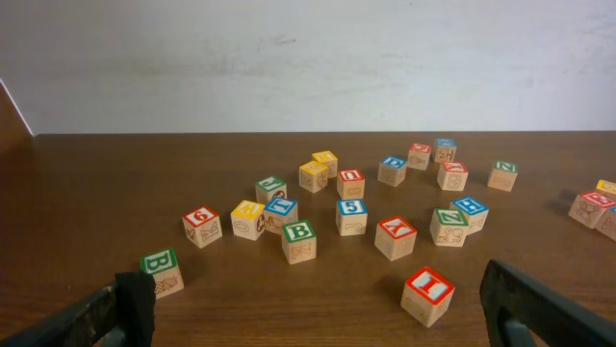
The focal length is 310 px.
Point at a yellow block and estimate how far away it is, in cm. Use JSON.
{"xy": [248, 210], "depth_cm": 35.6}
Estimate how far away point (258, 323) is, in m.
0.269
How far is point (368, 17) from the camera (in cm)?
52.1
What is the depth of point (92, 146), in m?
0.581
